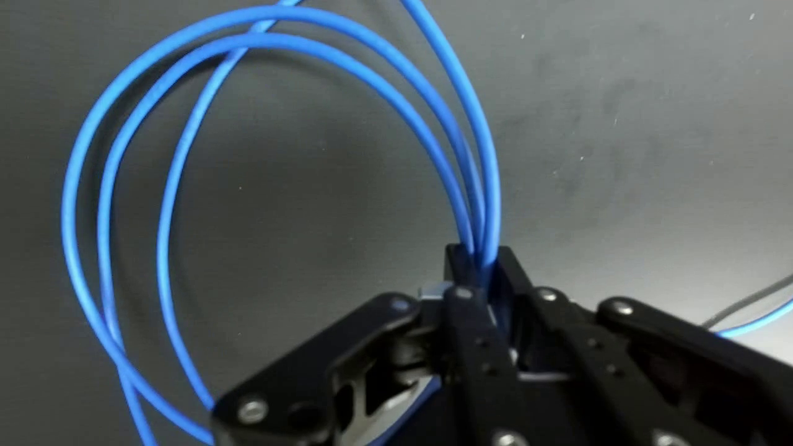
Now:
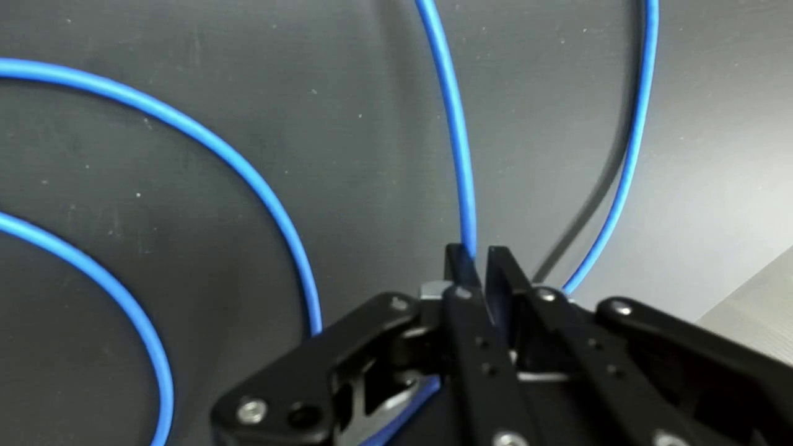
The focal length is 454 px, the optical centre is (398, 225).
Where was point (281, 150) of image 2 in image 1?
[661, 164]
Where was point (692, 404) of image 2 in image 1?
on the gripper
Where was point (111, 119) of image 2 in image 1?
[603, 112]
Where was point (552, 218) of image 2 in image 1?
[765, 275]
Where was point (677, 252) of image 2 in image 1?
out of view
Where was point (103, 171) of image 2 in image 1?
[578, 138]
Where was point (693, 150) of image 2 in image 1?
out of view
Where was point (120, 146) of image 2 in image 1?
[595, 128]
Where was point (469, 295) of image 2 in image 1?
on the gripper
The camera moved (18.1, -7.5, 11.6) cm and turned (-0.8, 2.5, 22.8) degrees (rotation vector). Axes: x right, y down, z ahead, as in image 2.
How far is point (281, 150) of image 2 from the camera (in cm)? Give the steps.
In image 1: (661, 164)
Lens distortion: small
Corrected for the turn = (661, 164) rotated by (0.8, -2.5, -22.8) degrees = (592, 68)
Parallax in x = 592 - 281 = 311 px
Pixels from centre = 592 - 398 = 194 px
Depth = (focal length * move right - pixels from centre * move ahead) / parallax = (454 * 18.1 - 194 * 11.6) / 311 = (8217.4 - 2250.4) / 311 = 5967 / 311 = 19.2 cm
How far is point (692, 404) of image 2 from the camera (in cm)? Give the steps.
In image 1: it moves with the camera, so can't triangulate
Estimated depth ≈ 10.5 cm
